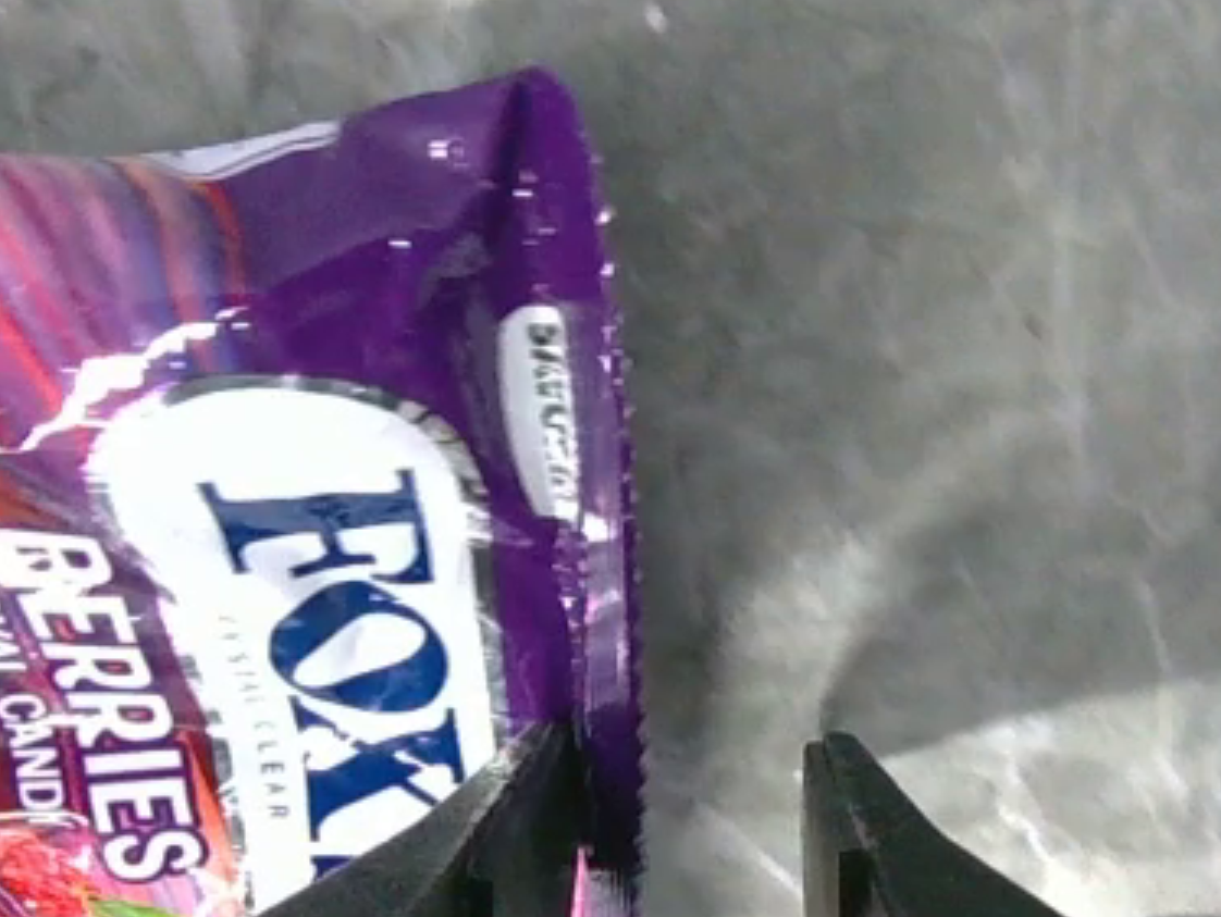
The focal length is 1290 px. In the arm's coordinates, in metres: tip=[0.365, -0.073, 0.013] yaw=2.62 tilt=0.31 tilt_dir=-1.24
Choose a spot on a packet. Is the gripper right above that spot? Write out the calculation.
Packet: at (151, 510)
Going straight down, the gripper lands at: (725, 707)
Error right in the image ≈ -0.047 m
Error up in the image ≈ 0.038 m
Image right, in the arm's axes = (cos(yaw), sin(yaw)) = (cos(2.62), sin(2.62)) = (-0.867, 0.498)
Image up, in the arm's axes = (-sin(yaw), cos(yaw)) = (-0.498, -0.867)
Move = error right × image right + error up × image up = -0.047 × (-0.867, 0.498) + 0.038 × (-0.498, -0.867) = (0.022, -0.056) m
Target = tip + move = (0.365, -0.073) + (0.022, -0.056) = (0.387, -0.129) m
Length of the move = √(0.022² + (-0.056)²) = 0.060 m
Lined up (within 0.02 m)? 0.060 ≥ 0.02, so no
